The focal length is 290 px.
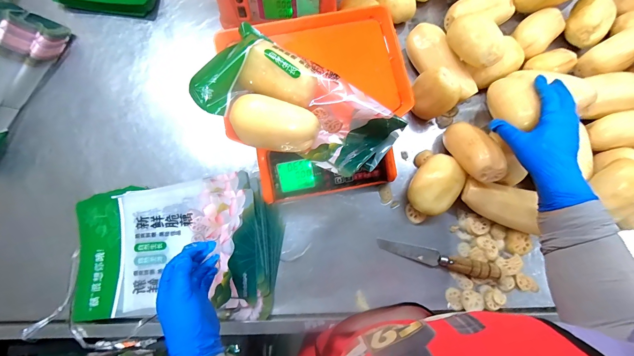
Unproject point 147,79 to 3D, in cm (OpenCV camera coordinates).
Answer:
(-35.2, -20.5, 60.2)

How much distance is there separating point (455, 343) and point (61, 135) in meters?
0.746

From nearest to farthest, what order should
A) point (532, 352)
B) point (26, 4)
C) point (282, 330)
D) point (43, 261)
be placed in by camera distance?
point (532, 352) → point (282, 330) → point (43, 261) → point (26, 4)

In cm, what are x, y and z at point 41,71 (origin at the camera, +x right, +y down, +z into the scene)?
(-55.4, -21.4, 58.3)

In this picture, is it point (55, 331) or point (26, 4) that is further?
point (26, 4)

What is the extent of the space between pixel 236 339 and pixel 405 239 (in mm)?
339

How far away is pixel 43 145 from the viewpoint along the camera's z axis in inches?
22.79

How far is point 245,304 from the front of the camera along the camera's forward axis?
487 mm

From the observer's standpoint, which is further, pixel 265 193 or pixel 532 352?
pixel 265 193

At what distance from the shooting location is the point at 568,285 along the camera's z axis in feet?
1.171

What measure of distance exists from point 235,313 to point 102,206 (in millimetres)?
300

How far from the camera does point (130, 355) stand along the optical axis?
0.477 metres

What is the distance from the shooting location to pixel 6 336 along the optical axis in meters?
0.461

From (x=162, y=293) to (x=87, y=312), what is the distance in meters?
0.226

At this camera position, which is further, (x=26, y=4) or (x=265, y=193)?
(x=26, y=4)

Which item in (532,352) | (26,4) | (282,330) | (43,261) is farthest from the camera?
(26,4)

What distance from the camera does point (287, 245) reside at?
52.1cm

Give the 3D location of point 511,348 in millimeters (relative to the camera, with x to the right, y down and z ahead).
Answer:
(140, 123, 209)

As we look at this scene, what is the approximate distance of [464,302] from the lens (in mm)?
482

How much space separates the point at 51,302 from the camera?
1.637 ft

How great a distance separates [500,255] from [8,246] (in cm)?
89.3

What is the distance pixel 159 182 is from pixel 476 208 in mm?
571

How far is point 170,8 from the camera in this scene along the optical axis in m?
0.627
